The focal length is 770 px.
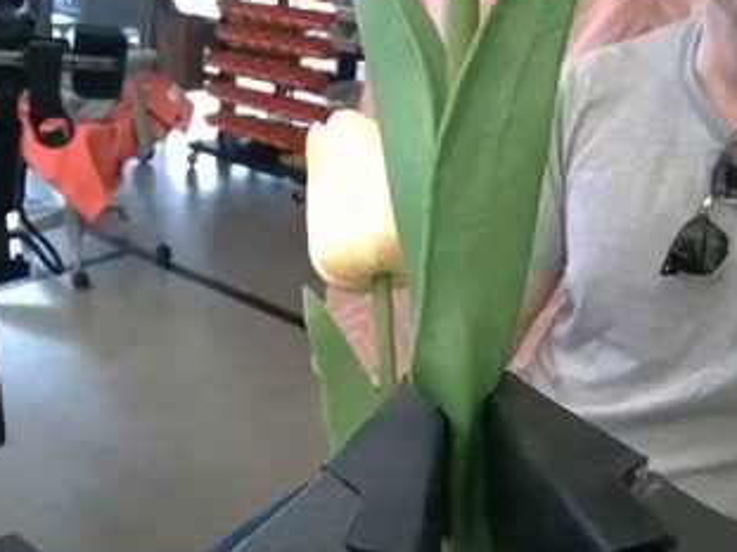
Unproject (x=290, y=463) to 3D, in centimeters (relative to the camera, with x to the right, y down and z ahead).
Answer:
(-19.3, 46.7, 191.3)

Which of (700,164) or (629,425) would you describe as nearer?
(700,164)

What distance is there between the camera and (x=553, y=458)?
0.250ft

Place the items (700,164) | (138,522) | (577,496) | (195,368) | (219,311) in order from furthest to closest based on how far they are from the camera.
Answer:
1. (219,311)
2. (195,368)
3. (138,522)
4. (700,164)
5. (577,496)

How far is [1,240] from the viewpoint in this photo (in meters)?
0.78

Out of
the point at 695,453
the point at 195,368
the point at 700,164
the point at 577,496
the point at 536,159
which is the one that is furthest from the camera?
the point at 195,368

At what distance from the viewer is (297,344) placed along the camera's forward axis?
8.131 ft

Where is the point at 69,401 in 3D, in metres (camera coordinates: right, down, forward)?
(-0.796, 0.336, 2.064)

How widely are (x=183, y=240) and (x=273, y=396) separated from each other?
117.2 centimetres

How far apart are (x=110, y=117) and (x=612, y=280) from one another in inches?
90.55

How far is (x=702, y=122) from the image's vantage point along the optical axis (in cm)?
60.5

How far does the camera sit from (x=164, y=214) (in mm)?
3400

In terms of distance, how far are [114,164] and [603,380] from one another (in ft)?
7.48

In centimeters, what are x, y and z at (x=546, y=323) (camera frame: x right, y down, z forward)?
(17.3, 4.6, 73.9)

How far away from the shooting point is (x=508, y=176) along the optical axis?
0.09 metres

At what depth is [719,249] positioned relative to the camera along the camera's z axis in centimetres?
59.7

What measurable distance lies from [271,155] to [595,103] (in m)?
3.11

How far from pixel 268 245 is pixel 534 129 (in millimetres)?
3146

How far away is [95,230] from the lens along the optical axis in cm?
314.4

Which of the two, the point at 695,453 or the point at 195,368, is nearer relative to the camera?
the point at 695,453

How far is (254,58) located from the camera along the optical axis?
11.745 feet

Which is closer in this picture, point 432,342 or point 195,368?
point 432,342

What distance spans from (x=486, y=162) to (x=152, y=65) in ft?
9.82
